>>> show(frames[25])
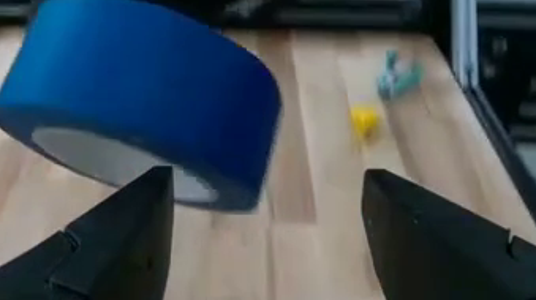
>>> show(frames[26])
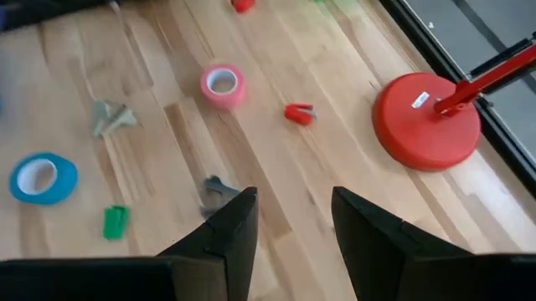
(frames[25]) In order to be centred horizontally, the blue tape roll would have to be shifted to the right.
